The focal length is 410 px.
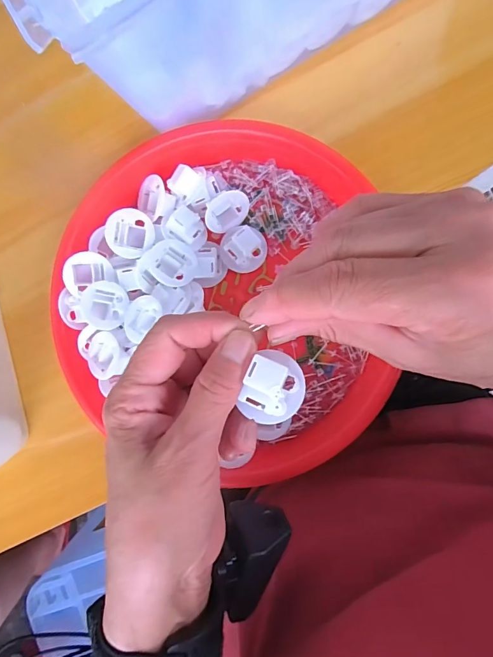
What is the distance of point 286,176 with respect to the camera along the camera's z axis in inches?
11.36

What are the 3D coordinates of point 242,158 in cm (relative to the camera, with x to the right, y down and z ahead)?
(-0.3, -12.2, 29.5)

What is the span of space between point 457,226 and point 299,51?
213 mm

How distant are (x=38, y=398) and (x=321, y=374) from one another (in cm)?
22.8

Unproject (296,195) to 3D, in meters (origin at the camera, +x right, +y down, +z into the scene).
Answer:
(0.035, -0.093, 0.287)

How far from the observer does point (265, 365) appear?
0.176m

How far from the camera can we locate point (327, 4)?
0.822ft

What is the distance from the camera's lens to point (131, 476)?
0.167m

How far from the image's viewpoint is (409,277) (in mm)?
129

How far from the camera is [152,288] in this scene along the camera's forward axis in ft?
0.940

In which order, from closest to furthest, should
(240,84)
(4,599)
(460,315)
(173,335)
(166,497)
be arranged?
(460,315)
(166,497)
(173,335)
(240,84)
(4,599)

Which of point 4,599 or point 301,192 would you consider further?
point 4,599

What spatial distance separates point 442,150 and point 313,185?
0.320ft

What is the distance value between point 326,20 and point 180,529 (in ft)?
0.989

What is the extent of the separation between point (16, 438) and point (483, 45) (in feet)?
1.435

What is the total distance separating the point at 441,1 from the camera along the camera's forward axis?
0.287 metres

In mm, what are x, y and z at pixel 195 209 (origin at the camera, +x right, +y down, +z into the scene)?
(-36, -83, 286)

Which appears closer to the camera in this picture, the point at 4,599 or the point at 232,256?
the point at 232,256

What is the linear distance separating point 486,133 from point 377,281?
23.1 cm

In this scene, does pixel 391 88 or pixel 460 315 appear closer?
pixel 460 315

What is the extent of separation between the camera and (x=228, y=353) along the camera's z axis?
0.180m

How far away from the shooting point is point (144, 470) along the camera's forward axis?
0.167m

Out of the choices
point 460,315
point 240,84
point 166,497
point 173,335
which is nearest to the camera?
point 460,315
